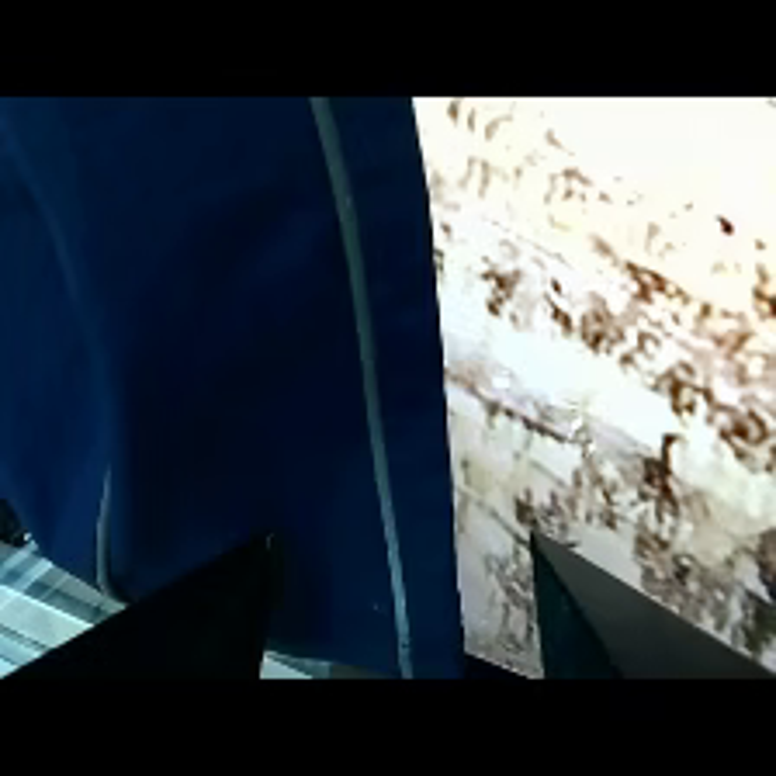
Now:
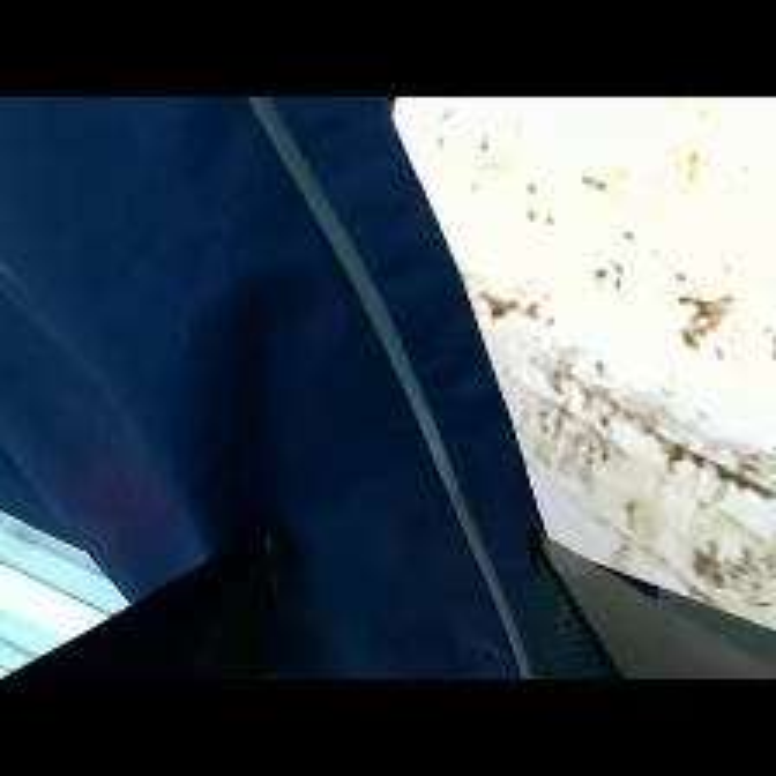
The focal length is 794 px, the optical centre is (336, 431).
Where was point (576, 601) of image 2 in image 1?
on the gripper
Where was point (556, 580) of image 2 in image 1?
on the gripper
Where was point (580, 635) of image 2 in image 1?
on the gripper
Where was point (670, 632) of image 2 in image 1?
on the gripper
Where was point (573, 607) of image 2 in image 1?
on the gripper
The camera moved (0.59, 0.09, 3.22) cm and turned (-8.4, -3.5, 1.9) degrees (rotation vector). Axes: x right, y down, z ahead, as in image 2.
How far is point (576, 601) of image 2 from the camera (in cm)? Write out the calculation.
In image 1: it moves with the camera, so can't triangulate
Estimated depth ≈ 13.2 cm
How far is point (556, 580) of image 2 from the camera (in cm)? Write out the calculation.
In image 1: it moves with the camera, so can't triangulate
Estimated depth ≈ 14.3 cm
